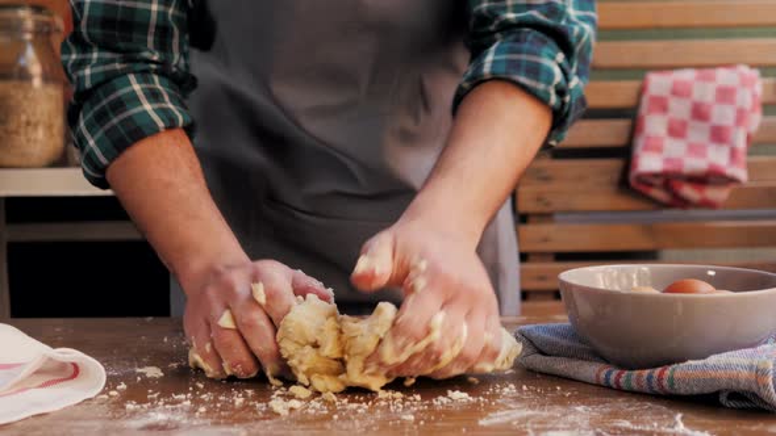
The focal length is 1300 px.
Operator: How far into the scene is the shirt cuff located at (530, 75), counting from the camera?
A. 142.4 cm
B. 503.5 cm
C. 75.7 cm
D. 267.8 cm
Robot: A
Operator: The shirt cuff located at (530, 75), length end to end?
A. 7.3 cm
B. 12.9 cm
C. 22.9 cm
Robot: B
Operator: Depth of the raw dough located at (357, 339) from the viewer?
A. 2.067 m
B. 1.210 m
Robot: B
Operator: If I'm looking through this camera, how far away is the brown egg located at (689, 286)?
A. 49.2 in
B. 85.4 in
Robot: A
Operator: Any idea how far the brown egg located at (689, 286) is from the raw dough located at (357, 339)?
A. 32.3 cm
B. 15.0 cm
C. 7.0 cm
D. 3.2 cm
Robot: A
